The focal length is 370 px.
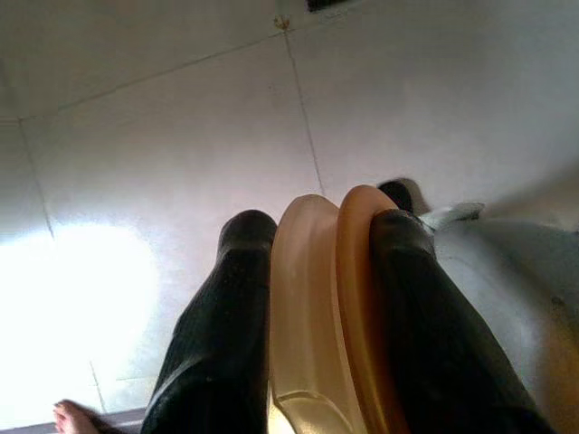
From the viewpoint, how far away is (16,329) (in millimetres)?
815

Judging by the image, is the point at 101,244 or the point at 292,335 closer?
the point at 292,335

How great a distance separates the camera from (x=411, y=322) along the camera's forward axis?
62 mm

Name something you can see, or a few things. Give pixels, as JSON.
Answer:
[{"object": "tiled floor", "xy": [182, 136]}]

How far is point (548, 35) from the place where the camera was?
564 mm

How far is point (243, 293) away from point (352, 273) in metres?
0.024

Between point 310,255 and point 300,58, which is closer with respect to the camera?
point 310,255

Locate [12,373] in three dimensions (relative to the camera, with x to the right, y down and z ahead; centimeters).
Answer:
(-64.1, 36.6, 83.4)

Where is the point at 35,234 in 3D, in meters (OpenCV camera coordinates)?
(-0.542, 0.043, 0.769)

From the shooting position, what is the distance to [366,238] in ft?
0.294

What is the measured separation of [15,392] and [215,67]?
0.859 m

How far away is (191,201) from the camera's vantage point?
2.276ft

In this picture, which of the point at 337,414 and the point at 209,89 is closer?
the point at 337,414

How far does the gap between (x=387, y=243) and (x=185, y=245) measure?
0.672m

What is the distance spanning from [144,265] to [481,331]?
750 mm

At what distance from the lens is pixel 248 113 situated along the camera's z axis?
0.655 metres

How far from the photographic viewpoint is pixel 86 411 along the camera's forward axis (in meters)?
0.808

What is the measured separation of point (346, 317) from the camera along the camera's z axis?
0.237 feet
